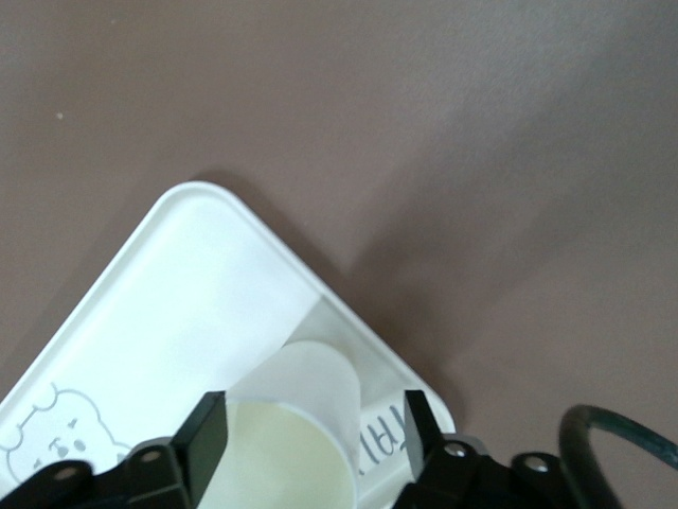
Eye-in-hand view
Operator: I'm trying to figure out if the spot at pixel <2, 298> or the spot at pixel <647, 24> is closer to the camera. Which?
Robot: the spot at pixel <647, 24>
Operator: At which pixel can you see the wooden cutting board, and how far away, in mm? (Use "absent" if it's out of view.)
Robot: absent
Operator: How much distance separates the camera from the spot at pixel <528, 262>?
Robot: 211mm
